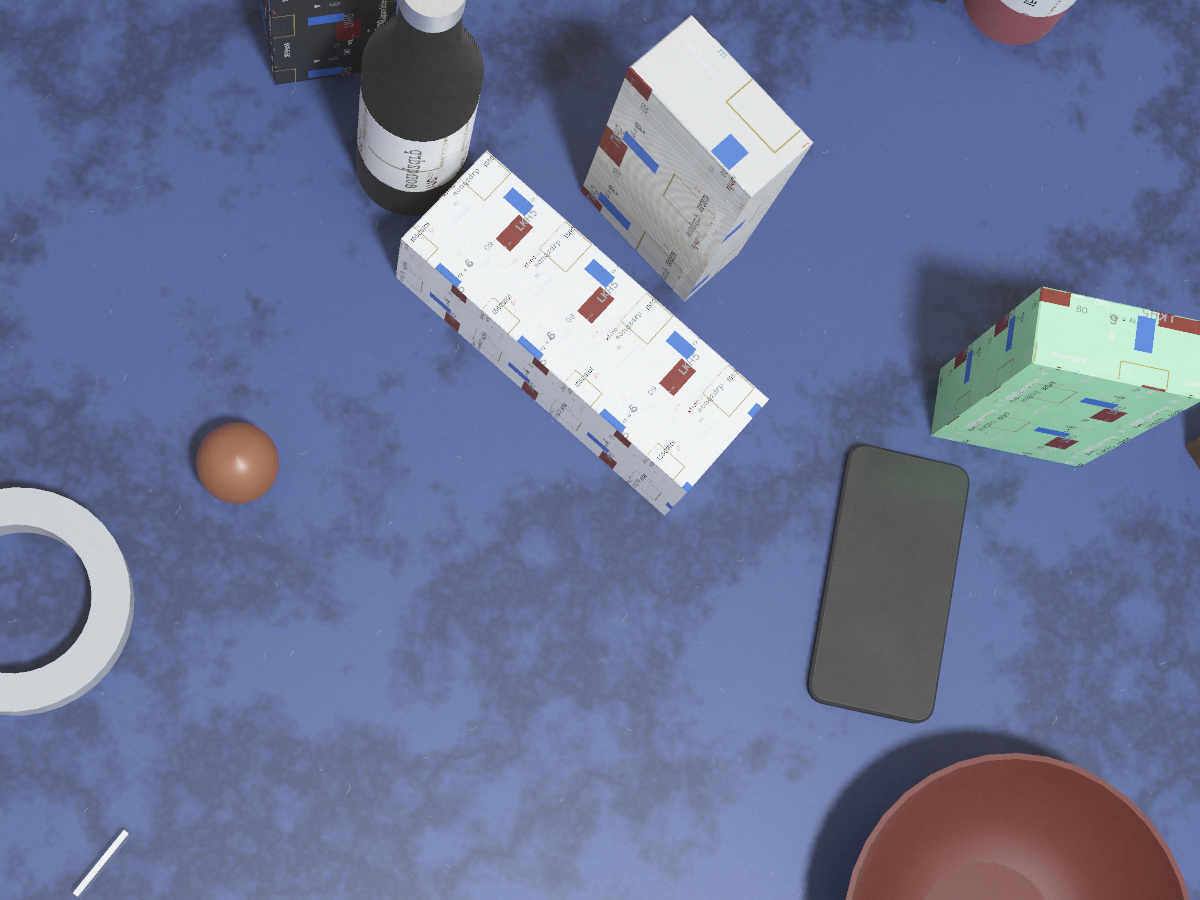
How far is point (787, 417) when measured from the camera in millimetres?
1122

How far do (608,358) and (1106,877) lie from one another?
0.383 meters

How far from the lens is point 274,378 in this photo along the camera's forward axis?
108.6cm

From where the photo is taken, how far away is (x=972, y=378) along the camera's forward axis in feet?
3.509

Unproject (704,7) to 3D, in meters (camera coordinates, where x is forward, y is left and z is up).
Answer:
(1.167, -0.061, 0.257)

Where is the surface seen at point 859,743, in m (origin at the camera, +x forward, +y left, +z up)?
(1.089, -0.140, -0.159)

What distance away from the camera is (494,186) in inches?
41.43

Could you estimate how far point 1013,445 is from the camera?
112.0 centimetres

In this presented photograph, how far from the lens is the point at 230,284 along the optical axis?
1094 mm

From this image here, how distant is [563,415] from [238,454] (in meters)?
0.175

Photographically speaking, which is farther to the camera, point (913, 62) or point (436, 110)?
point (913, 62)

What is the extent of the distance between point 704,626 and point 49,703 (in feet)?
1.129

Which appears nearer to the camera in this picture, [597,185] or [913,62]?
[597,185]

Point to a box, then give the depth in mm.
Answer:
[691,157], 976 mm

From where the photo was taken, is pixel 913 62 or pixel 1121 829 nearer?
pixel 1121 829

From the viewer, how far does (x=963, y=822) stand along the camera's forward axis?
1074 mm

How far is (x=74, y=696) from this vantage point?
102.5 cm

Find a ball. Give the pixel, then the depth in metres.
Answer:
(237, 463), 1.031 metres

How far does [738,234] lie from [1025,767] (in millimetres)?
315
